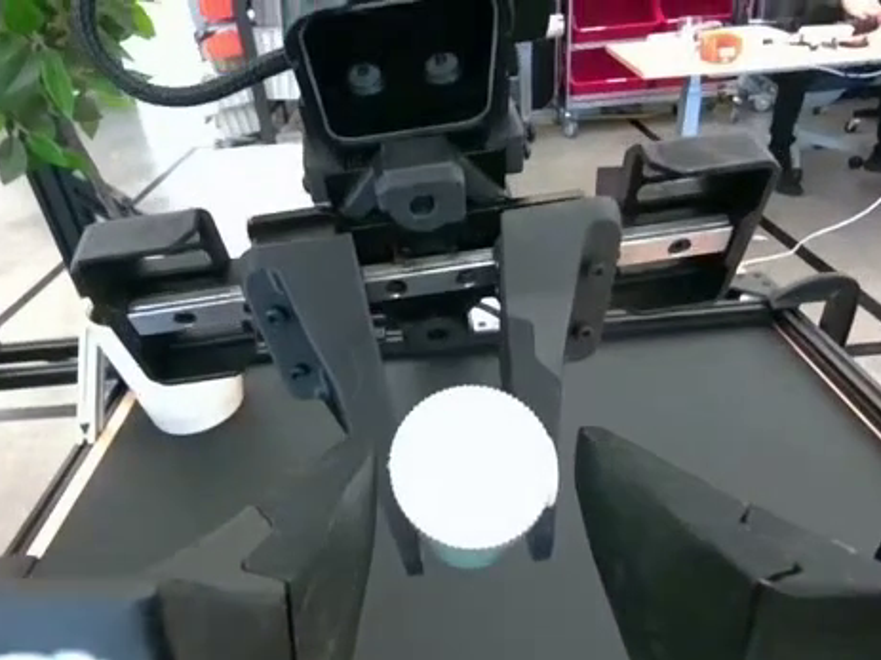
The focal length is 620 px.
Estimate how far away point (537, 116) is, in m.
4.359
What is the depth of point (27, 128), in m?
0.414
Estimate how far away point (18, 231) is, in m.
3.474
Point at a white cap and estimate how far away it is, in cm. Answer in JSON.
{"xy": [474, 449], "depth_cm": 10.3}
